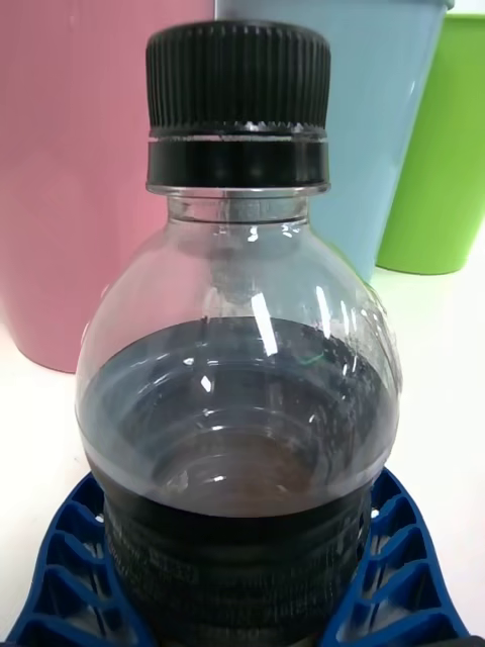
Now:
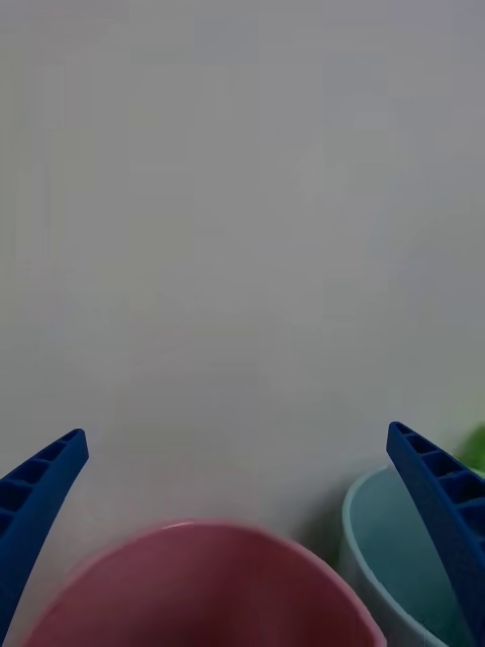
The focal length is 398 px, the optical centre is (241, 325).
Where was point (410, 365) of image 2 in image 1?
out of view
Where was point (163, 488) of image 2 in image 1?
out of view
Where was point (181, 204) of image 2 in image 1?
out of view
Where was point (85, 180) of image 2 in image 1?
out of view
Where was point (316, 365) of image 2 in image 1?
out of view
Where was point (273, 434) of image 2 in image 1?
out of view
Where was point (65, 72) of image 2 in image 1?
out of view
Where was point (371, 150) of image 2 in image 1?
out of view
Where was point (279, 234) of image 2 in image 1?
out of view
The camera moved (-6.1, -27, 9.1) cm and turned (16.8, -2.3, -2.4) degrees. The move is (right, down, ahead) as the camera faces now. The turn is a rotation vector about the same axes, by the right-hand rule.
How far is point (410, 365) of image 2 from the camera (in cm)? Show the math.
Same point in image 1: out of view, so can't triangulate
Estimated depth: about 30.8 cm
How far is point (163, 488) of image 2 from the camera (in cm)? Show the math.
Same point in image 1: out of view, so can't triangulate
Estimated depth: about 24.6 cm
